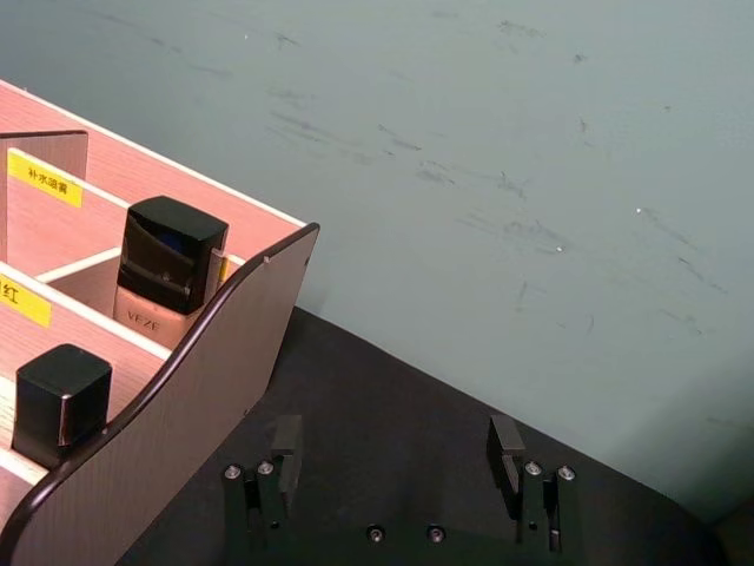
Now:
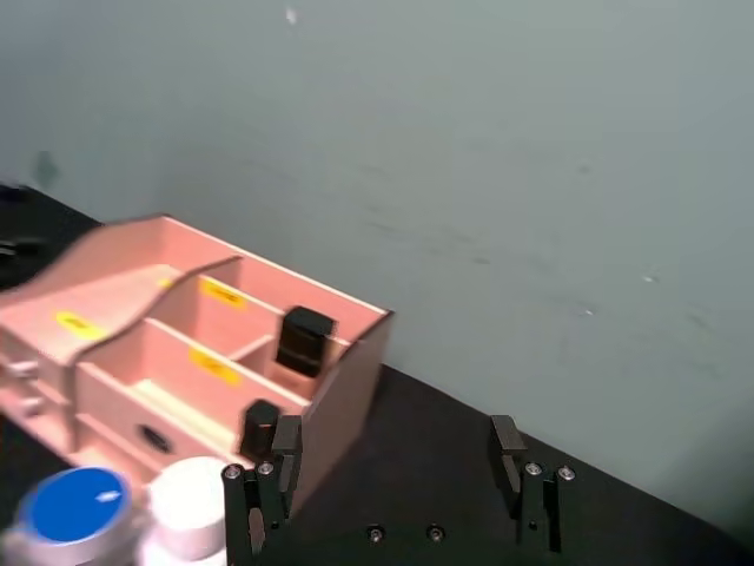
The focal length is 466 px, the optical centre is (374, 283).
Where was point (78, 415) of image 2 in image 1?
out of view
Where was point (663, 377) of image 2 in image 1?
[637, 332]
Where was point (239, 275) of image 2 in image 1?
[82, 157]
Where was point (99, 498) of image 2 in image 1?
out of view
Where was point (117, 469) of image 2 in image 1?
out of view
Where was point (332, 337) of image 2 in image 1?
[218, 251]
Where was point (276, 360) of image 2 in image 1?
[120, 283]
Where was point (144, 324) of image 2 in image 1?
out of view
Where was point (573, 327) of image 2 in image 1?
[538, 267]
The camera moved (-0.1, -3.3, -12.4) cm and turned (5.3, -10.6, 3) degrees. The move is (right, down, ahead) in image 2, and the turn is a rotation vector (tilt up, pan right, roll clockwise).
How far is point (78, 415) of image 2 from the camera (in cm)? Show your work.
Match in image 1: out of view, so can't triangulate
Estimated depth ~ 34.3 cm
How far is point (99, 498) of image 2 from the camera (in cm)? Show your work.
Match in image 1: out of view, so can't triangulate
Estimated depth ~ 27.6 cm
